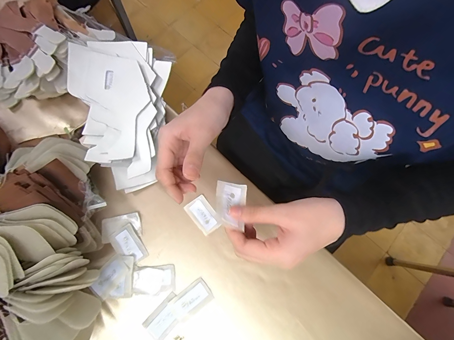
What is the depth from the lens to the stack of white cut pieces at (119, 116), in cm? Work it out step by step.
Opposite edges: (124, 40), (125, 192)
True span across the view ≈ 24.1 cm
Span in pixels = √((125 − 124)² + (192 − 40)²) = 152 px
Focal length ≈ 240 px
Distance from the camera = focal length × true span ÷ span in pixels = 240 × 24.1 ÷ 152 = 38.1 cm
